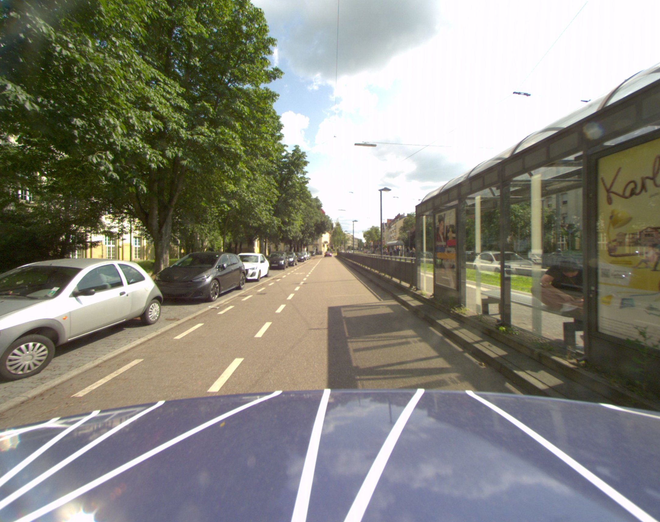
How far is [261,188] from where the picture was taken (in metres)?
20.0

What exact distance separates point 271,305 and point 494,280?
1149cm

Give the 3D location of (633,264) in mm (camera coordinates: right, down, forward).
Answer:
(2595, 28, 2401)

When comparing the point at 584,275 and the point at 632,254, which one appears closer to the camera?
the point at 632,254

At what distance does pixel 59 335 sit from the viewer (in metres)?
3.83

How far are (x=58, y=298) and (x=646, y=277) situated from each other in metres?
6.78

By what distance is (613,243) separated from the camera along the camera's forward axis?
2566 millimetres

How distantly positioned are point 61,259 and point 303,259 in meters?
24.8

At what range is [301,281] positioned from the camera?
15.2 metres

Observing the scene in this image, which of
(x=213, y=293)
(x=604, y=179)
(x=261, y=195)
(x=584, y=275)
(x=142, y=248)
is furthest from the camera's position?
(x=142, y=248)

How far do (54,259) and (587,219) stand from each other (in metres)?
27.9

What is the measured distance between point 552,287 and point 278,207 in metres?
25.6

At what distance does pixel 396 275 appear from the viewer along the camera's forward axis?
35.3 ft

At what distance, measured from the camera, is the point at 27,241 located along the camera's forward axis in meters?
16.9

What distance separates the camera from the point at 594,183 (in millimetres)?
2656

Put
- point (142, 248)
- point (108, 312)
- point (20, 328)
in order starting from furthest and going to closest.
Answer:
point (142, 248) > point (108, 312) > point (20, 328)

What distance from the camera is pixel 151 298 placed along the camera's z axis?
5.85 metres

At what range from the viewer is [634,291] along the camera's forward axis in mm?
2381

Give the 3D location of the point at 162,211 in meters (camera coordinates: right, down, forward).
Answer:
(-7.93, -2.34, 12.84)

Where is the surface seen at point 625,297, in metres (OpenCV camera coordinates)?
(2.59, 0.32, 2.47)

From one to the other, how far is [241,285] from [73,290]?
719 centimetres

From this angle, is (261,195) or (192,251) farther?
(192,251)

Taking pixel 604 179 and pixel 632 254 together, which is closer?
pixel 632 254
